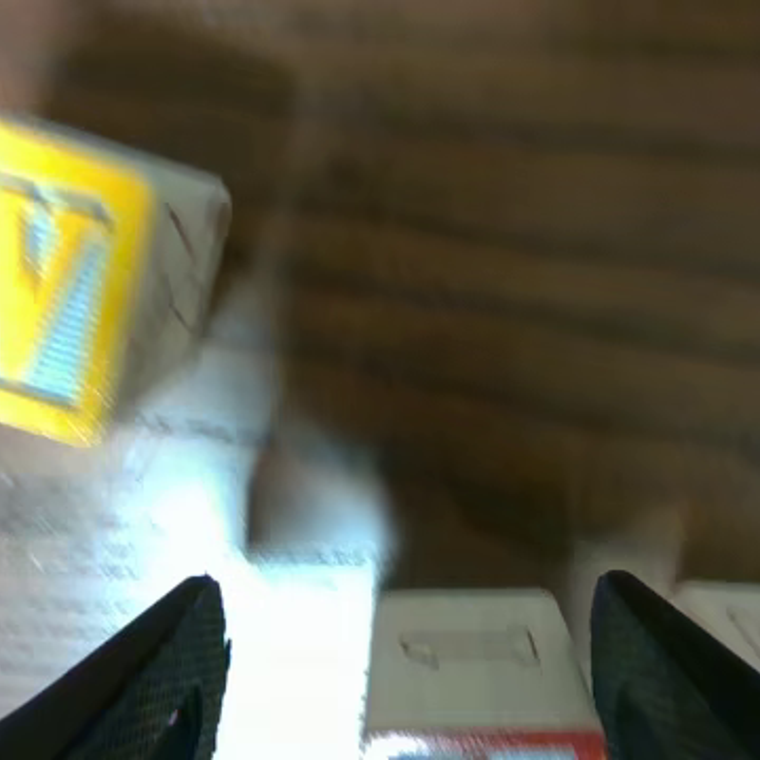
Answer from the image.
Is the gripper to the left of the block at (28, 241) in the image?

no

